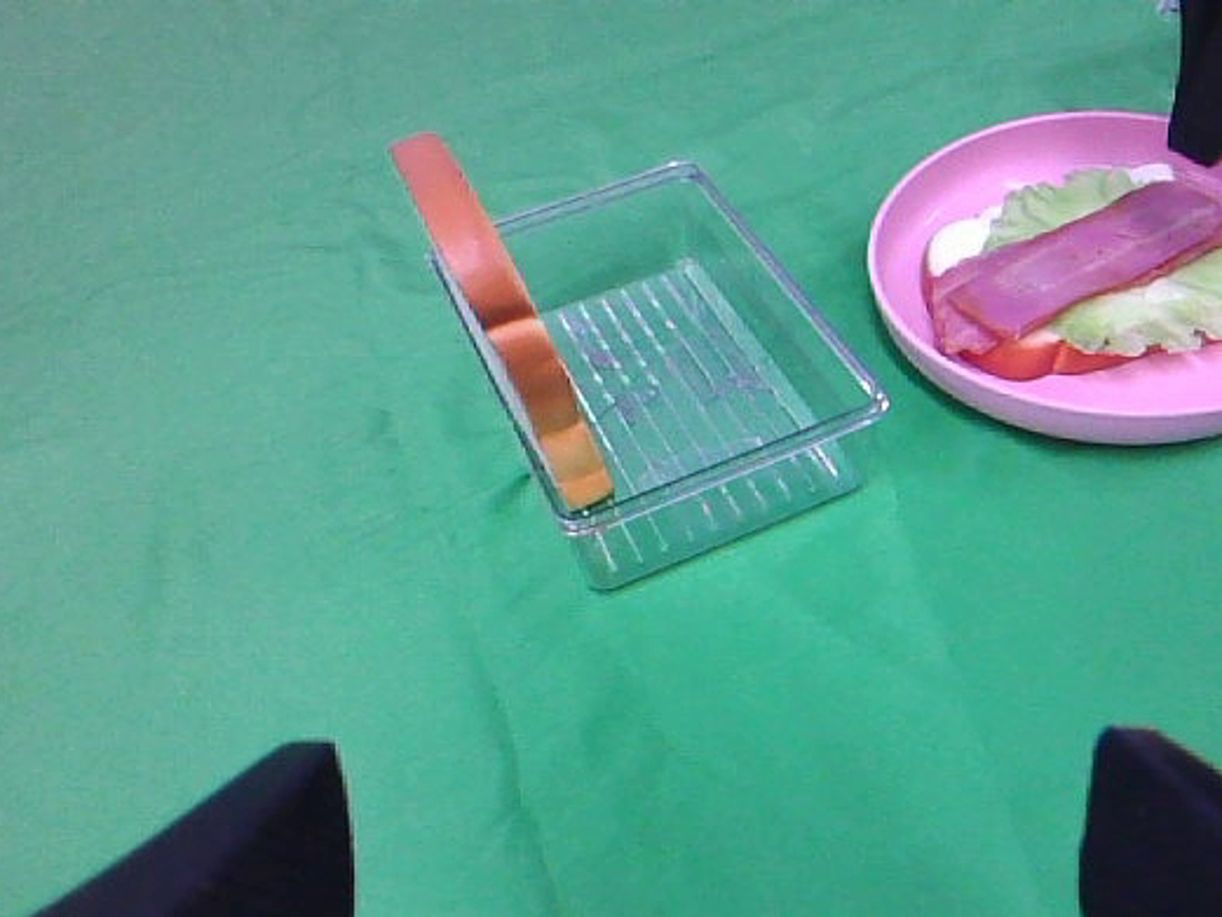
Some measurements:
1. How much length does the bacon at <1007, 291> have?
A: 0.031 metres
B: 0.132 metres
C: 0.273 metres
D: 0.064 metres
B
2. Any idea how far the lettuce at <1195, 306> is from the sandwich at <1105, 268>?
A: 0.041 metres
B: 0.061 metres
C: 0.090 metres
A
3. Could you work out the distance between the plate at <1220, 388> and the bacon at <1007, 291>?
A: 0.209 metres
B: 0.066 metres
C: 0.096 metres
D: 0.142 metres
C
